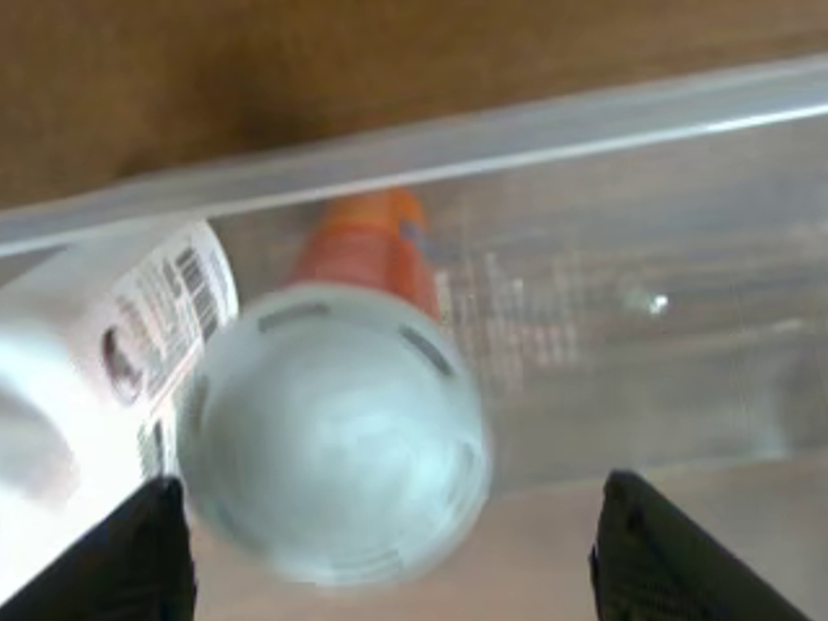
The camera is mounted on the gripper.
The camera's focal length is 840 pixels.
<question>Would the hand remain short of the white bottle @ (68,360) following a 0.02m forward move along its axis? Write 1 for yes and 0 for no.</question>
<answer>1</answer>
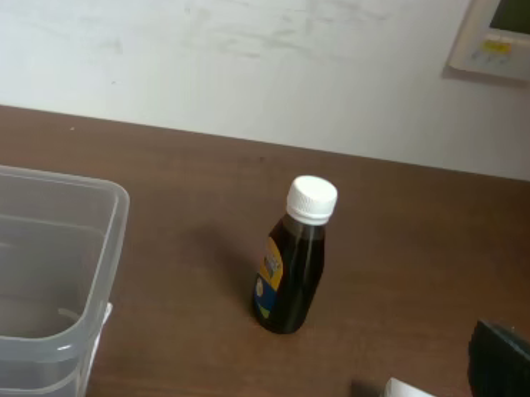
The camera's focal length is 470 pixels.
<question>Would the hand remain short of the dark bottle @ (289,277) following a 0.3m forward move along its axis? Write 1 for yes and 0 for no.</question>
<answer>0</answer>
